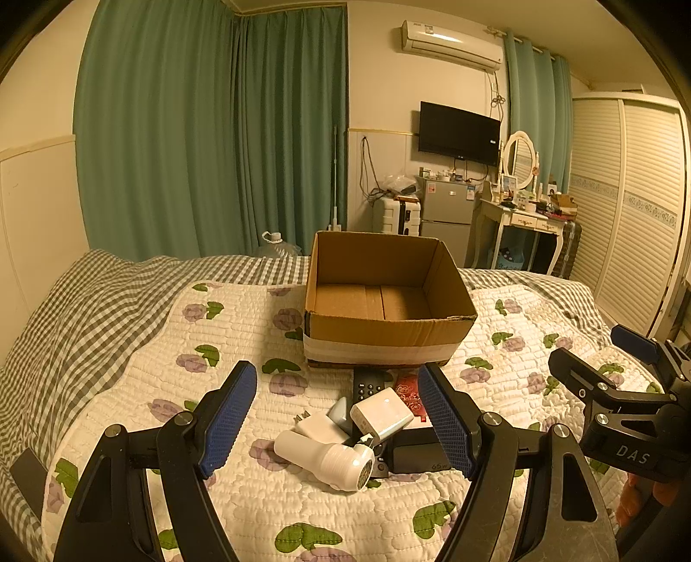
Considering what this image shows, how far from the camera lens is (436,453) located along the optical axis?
0.730 feet

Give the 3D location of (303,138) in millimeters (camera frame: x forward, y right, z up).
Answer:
(1840, -252, 1256)

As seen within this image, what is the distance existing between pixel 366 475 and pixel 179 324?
350 mm

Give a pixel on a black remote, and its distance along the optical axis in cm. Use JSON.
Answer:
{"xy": [367, 382], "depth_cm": 32.3}

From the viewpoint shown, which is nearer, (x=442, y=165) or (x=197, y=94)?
(x=197, y=94)

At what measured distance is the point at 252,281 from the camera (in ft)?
1.689

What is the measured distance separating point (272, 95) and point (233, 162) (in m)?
0.660

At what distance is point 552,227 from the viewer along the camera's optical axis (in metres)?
1.546

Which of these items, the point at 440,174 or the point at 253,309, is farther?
the point at 440,174

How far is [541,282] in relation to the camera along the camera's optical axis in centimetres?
50.9

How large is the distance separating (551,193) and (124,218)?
3058 mm

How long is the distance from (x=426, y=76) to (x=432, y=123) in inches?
17.97

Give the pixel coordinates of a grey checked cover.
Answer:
(87, 311)

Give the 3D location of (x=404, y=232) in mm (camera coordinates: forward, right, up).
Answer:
(1744, 472, 436)

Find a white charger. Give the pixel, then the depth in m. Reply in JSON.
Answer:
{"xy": [380, 412], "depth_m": 0.258}

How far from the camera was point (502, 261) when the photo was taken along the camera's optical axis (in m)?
1.773

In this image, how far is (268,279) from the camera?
517 mm

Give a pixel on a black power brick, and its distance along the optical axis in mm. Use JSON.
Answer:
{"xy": [414, 453], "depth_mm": 228}

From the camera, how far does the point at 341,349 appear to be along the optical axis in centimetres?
31.8

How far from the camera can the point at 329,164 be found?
6.479 feet

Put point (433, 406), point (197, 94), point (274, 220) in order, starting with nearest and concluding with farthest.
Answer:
point (433, 406), point (197, 94), point (274, 220)
